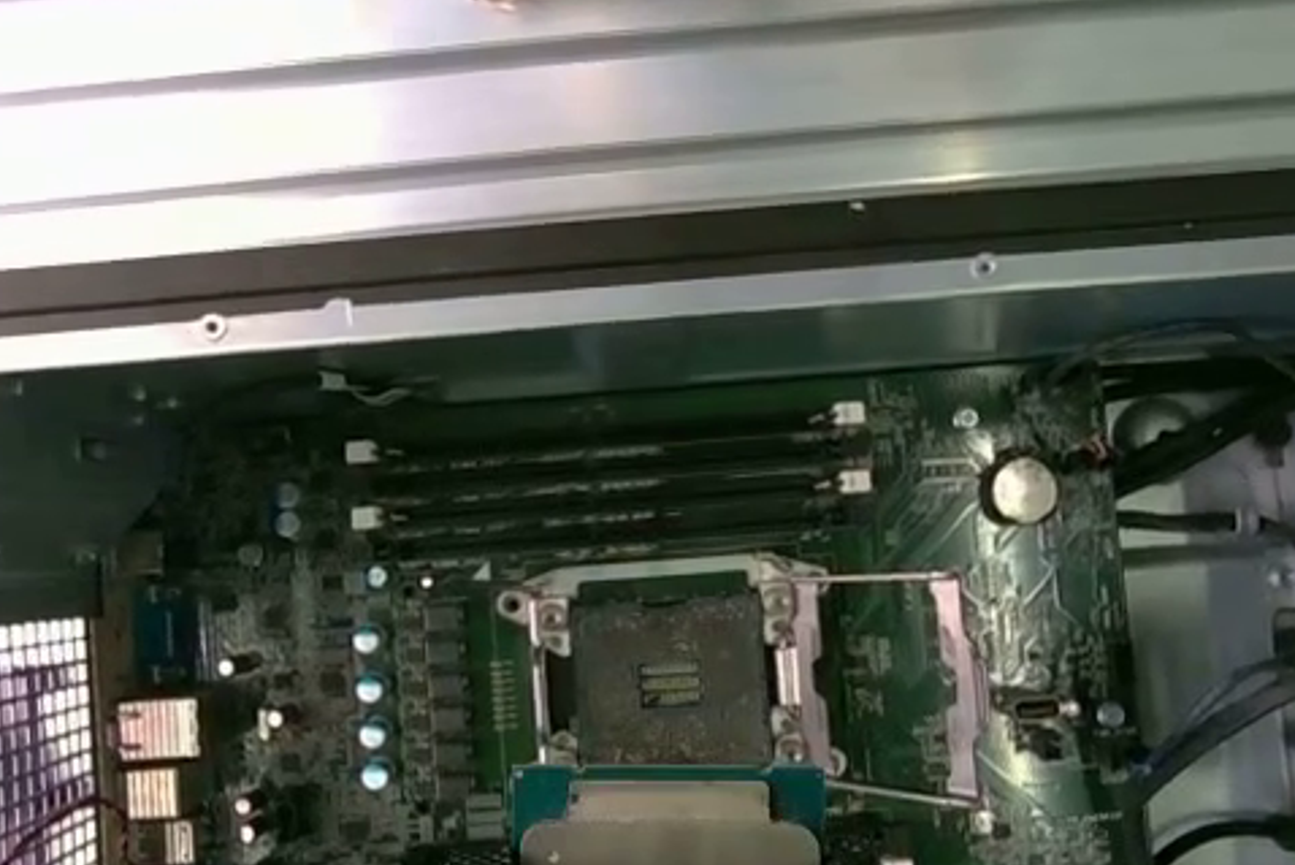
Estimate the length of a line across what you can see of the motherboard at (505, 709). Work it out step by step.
Physical size ≈ 30.3 cm
Endpoints: (114, 724), (1129, 686)
Size in the image = √((1129 − 114)² + (724 − 686)²) = 1016 px
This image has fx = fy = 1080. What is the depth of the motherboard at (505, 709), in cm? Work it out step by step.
Distance = focal length × physical size ÷ size in the image = 1080 × 30.3 ÷ 1016 = 32.2 cm
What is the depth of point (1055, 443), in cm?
33.6
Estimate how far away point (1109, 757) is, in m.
0.326
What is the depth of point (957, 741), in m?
0.330
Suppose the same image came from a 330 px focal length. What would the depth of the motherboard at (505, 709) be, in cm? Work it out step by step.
Distance = focal length × physical size ÷ size in the image = 330 × 30.3 ÷ 1016 = 9.8 cm
